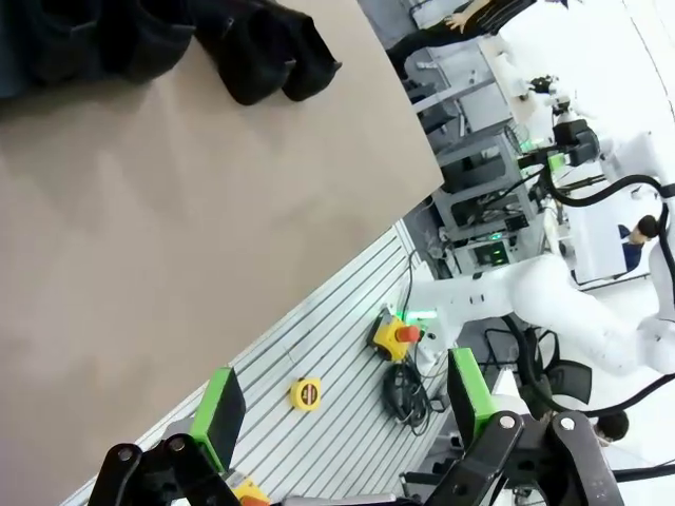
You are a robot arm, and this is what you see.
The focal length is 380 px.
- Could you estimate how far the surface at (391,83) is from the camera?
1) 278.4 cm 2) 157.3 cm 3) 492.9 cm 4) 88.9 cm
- 4
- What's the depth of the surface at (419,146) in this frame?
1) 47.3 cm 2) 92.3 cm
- 2
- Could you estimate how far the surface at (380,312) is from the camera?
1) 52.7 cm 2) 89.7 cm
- 2
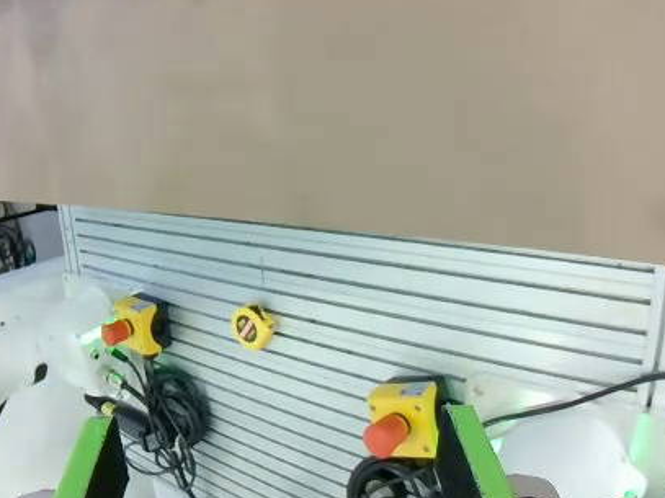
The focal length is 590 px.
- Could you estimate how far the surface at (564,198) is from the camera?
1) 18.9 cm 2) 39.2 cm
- 2
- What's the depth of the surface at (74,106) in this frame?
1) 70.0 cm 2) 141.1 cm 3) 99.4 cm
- 1
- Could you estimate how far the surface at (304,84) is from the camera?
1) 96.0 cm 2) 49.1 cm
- 2
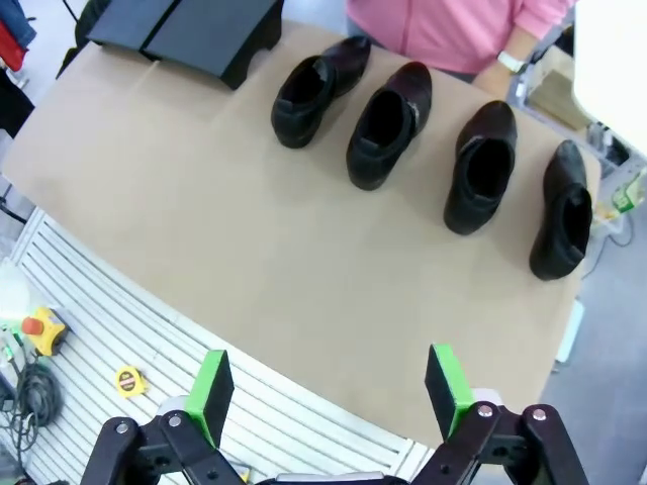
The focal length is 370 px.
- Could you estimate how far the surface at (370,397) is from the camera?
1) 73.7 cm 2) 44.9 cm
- 2
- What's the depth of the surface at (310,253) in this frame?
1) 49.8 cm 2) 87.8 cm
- 1
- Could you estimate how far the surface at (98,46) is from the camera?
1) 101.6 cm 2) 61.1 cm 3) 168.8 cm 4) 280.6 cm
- 2
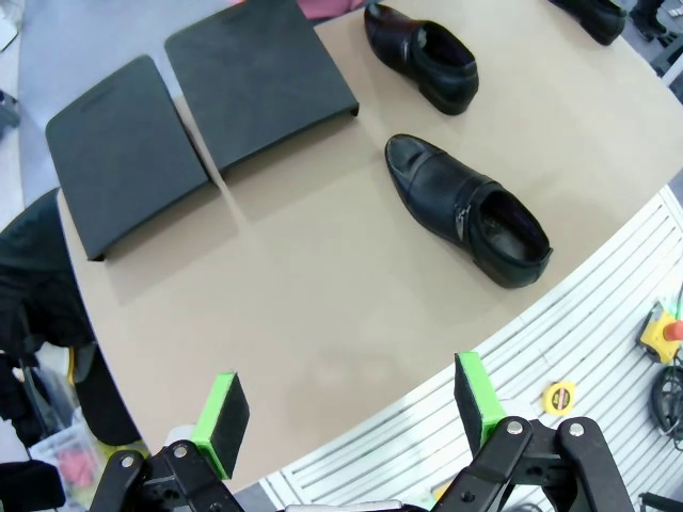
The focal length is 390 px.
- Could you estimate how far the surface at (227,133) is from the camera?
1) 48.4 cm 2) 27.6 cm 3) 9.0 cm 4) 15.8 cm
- 1
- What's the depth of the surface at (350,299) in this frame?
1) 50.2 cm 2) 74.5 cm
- 1
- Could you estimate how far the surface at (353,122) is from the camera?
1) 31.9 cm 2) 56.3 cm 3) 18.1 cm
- 2
